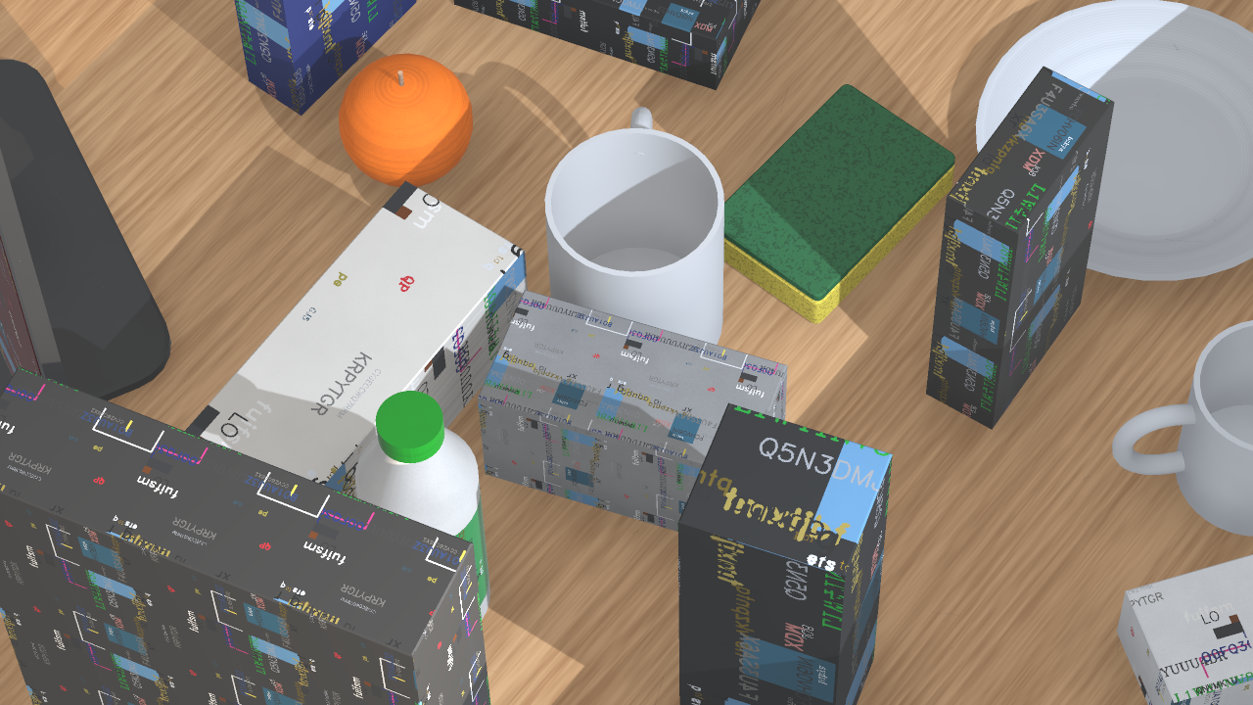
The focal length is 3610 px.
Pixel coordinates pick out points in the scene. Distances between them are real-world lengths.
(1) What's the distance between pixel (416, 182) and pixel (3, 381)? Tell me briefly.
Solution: ~23 cm
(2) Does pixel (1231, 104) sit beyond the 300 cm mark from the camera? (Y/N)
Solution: N
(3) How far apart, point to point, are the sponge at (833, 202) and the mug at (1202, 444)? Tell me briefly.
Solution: Best guess: 24 cm.
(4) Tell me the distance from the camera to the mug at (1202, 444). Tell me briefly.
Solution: 172 cm, roughly.
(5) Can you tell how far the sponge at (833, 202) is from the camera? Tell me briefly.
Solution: It's about 183 cm away.
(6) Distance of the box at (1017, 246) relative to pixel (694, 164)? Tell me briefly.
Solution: Estimated: 19 cm.
